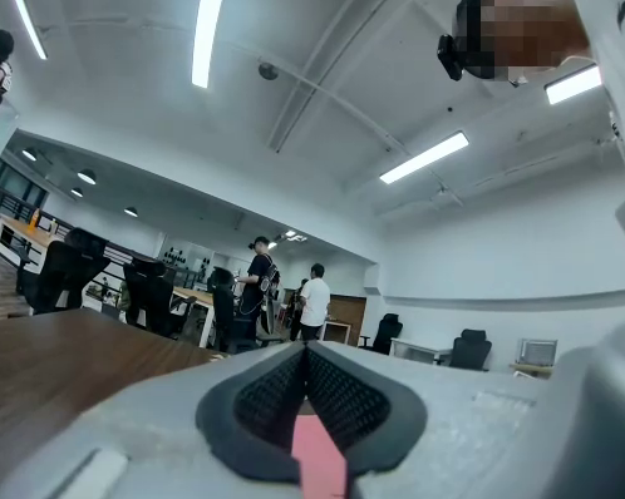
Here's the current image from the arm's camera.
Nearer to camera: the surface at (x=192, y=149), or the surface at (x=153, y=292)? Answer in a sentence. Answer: The surface at (x=153, y=292) sits closer.
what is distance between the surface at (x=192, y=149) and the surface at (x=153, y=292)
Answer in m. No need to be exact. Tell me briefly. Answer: ~2.2 m
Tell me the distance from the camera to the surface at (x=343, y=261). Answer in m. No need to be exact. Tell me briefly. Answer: Estimated at 5.0 m.
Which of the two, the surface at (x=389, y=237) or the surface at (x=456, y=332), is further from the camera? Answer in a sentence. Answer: The surface at (x=389, y=237) is the more distant one.
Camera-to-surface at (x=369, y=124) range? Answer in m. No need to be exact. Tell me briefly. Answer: Around 2.1 m.
